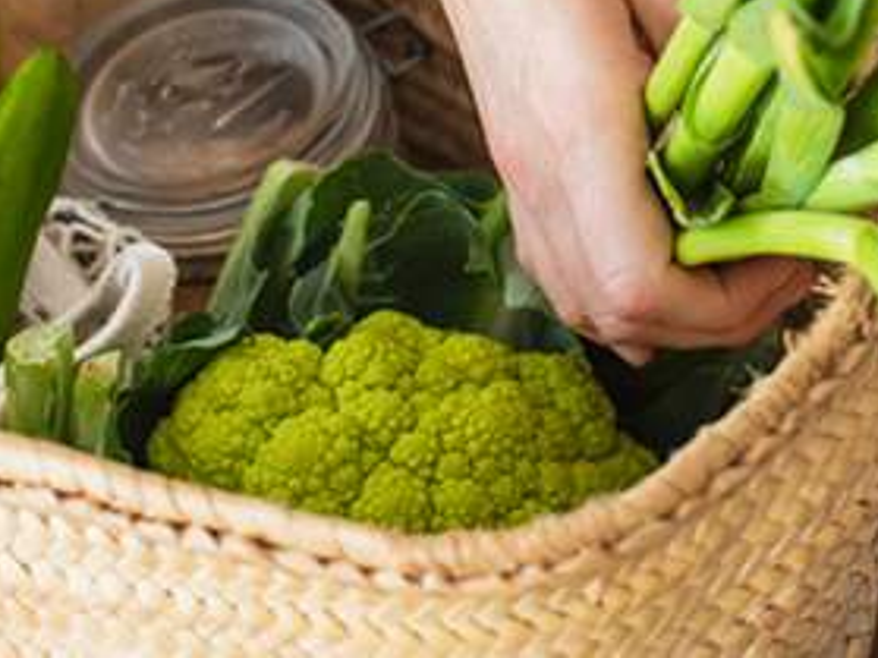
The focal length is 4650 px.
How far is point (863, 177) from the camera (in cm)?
116.5
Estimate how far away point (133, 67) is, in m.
1.415
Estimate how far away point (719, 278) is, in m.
1.203
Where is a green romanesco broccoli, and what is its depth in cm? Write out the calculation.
Position in the image: (398, 426)
Edge pixels: (158, 426), (649, 458)
Span in pixels = √((649 − 158)² + (458 − 426)²) = 492 px
True span ≈ 12.8 cm
Depth = focal length × true span / span in pixels = 4650 × 12.8 / 492 = 121.0 cm
